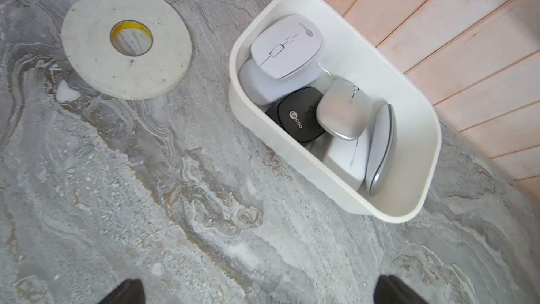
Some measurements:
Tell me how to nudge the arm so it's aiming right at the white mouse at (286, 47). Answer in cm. right: 3.0 cm / up: 5.6 cm
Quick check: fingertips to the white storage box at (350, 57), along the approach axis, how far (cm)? roughly 26.3 cm
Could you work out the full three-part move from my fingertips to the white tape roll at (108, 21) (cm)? left: 15.7 cm / up: 8.1 cm / forward: 22.1 cm
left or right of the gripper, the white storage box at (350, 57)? right
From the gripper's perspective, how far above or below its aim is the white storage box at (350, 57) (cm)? up: 4.0 cm
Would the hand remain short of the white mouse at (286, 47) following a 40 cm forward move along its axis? no
